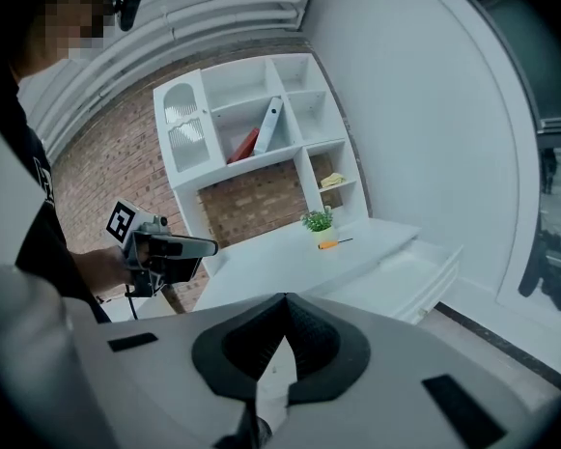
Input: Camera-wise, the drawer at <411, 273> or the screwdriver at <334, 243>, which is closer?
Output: the drawer
